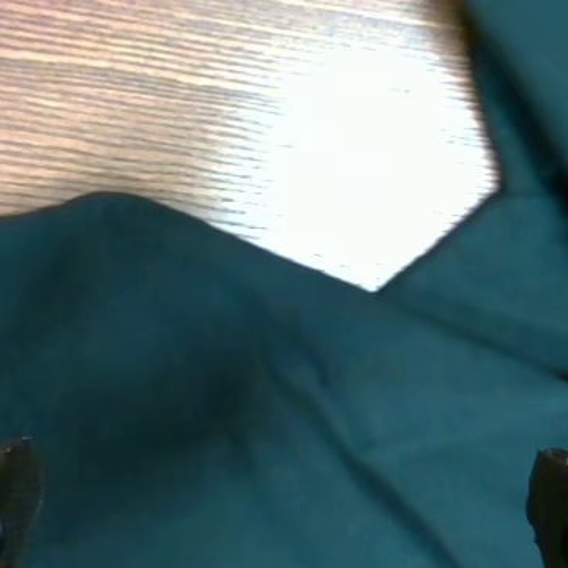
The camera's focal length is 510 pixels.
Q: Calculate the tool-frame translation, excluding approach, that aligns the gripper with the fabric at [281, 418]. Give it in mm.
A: It's 3 mm left and 97 mm down.
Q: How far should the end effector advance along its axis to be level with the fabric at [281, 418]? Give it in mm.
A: Roughly 126 mm.
